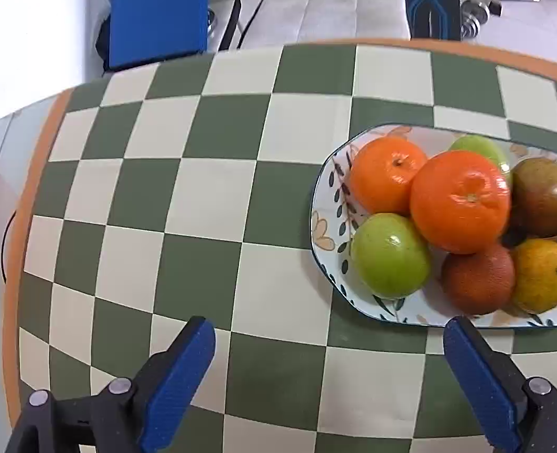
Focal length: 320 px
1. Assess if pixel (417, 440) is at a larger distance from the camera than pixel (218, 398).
no
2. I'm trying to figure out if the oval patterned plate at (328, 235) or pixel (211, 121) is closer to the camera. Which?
oval patterned plate at (328, 235)
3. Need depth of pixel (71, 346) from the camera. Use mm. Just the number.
288
